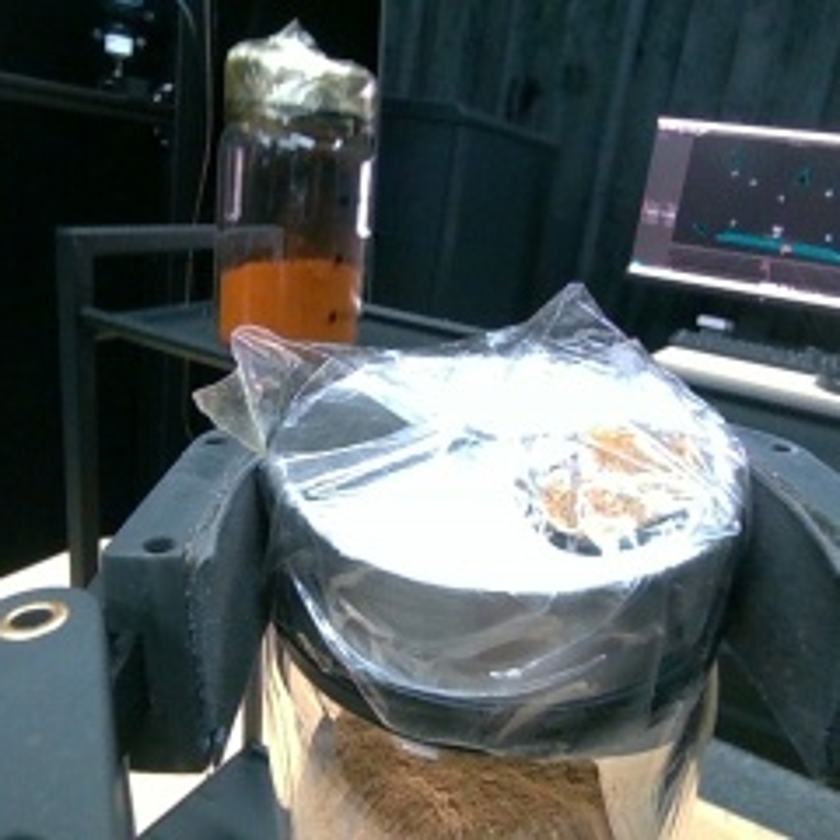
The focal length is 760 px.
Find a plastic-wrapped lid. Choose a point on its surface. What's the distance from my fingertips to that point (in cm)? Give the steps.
Where the fingertips would meet: pixel (483, 464), depth ≈ 11.2 cm
Plastic-wrapped lid: pixel (285, 78), depth ≈ 25.3 cm
Forward = object depth − fingertip depth = 25.3 − 11.2 = 14.1 cm
Right of the fingertips ≈ -5.5 cm
Down from the fingertips ≈ -12.0 cm
Straight-line distance = √(forward² + right² + down²) = √(14.1² + (-5.5)² + (-12.0)²) = 19.3 cm
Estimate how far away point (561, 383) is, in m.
0.098
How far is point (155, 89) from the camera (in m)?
1.388
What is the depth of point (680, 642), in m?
0.079
